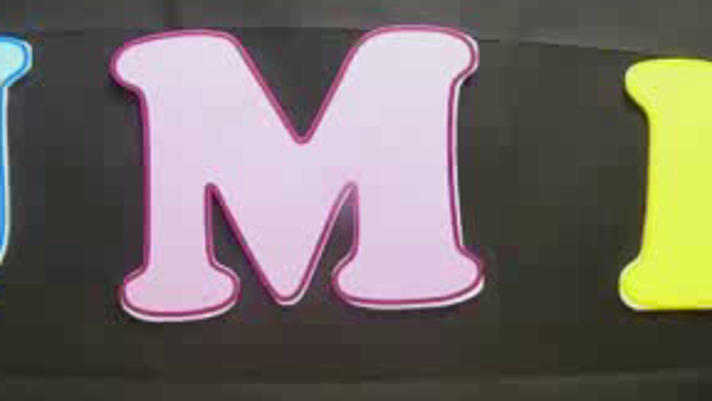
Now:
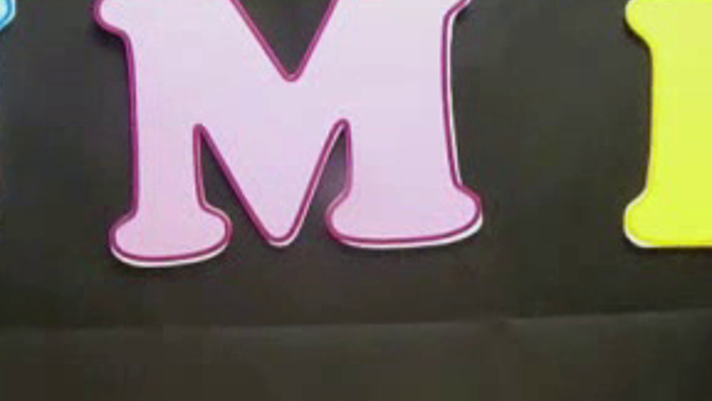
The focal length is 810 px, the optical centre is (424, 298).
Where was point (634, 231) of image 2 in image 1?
[628, 293]
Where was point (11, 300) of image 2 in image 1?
[18, 348]
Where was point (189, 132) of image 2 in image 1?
[200, 191]
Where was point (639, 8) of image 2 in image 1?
[637, 76]
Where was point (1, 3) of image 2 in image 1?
[18, 54]
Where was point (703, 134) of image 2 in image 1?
[696, 200]
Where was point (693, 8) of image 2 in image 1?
[689, 76]
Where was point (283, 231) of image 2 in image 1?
[290, 290]
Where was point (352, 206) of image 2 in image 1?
[358, 267]
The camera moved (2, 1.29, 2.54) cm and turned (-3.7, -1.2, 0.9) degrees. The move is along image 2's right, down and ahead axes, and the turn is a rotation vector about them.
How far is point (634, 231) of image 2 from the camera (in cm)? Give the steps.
In image 1: (628, 293)
Lens distortion: too large to triangulate
Depth by eye ≈ 83.1 cm
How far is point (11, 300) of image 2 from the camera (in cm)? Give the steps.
In image 1: (18, 348)
Lens distortion: too large to triangulate
Depth by eye ≈ 75.1 cm
